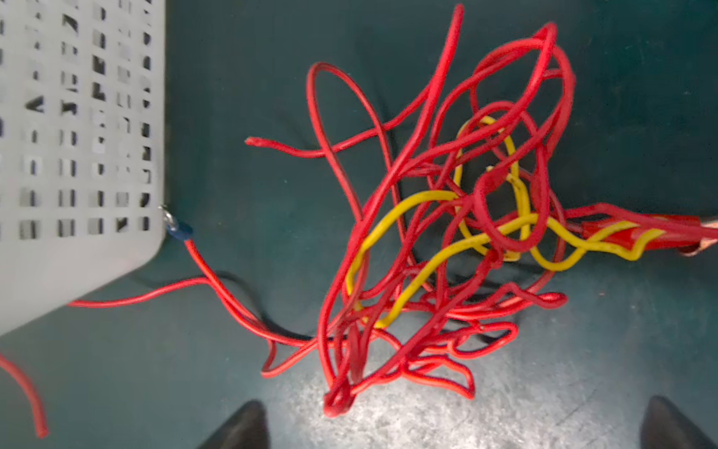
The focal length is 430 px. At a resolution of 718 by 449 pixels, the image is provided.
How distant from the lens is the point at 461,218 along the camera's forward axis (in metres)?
0.153

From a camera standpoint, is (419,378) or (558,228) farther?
(419,378)

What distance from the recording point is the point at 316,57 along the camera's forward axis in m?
0.212

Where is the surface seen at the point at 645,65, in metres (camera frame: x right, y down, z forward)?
(0.115, -0.059, 0.148)

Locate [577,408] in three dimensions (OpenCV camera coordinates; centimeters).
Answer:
(8.8, 7.0, 16.6)

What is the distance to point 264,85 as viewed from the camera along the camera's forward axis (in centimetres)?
22.5

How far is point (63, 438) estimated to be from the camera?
0.285m

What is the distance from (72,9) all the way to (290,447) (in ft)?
0.639

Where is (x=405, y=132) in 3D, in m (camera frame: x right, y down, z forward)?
(0.023, -0.040, 0.193)

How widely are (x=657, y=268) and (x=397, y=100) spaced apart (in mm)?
129

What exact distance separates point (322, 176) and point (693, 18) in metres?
0.172

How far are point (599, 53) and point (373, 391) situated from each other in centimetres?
17.0

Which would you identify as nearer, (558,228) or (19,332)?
(558,228)

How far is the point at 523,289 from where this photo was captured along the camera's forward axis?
163 mm

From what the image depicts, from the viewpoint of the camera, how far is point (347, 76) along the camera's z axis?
8.08 inches

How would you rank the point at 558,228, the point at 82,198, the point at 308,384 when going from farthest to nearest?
1. the point at 308,384
2. the point at 82,198
3. the point at 558,228

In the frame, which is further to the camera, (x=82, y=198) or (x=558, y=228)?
(x=82, y=198)

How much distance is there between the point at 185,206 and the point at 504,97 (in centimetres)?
17.1

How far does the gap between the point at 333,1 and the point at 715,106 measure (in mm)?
174

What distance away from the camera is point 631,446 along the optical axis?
157mm

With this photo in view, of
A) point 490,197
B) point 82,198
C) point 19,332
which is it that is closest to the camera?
point 490,197

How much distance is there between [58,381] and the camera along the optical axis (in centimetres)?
28.6

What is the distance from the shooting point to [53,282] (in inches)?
7.43
